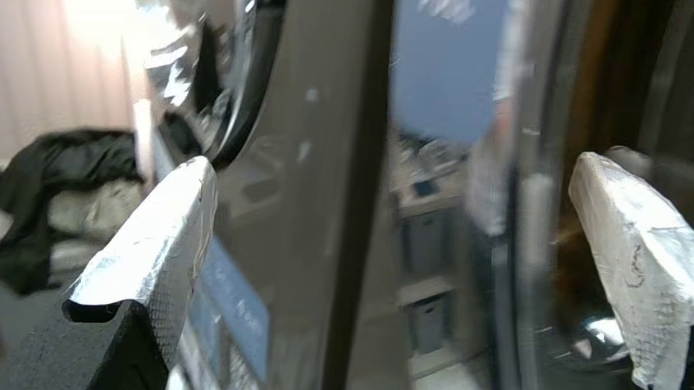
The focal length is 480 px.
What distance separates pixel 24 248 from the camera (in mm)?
984

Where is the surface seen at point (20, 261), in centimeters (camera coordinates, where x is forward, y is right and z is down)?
(97.3, -64.9, 13.3)

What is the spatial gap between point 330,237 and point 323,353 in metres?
0.108

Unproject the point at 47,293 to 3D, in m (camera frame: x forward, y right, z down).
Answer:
(1.149, -0.704, 0.232)

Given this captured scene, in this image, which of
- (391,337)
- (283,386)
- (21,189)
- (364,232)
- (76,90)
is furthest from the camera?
(76,90)

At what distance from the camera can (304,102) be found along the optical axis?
0.328 m

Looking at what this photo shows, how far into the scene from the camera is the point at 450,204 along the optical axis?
0.197 metres

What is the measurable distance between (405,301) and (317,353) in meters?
0.198

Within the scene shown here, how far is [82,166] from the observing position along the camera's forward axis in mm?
1015

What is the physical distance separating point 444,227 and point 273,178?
0.651 feet

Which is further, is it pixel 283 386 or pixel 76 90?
pixel 76 90

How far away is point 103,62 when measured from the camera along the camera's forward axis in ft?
4.178

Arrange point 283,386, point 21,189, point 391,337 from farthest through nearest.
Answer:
point 21,189 → point 283,386 → point 391,337

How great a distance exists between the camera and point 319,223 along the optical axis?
1.154 feet

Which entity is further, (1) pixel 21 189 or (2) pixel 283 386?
(1) pixel 21 189

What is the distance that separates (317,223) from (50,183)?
873 mm

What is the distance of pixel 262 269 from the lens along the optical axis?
1.352ft

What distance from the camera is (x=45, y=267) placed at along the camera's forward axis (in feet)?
3.303

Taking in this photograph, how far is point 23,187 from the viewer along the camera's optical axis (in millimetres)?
1003

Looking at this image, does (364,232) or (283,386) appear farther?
(283,386)

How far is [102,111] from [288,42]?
3.881ft

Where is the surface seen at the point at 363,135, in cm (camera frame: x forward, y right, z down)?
(31.8, 1.0, -3.9)

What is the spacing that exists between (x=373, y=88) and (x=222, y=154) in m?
0.181
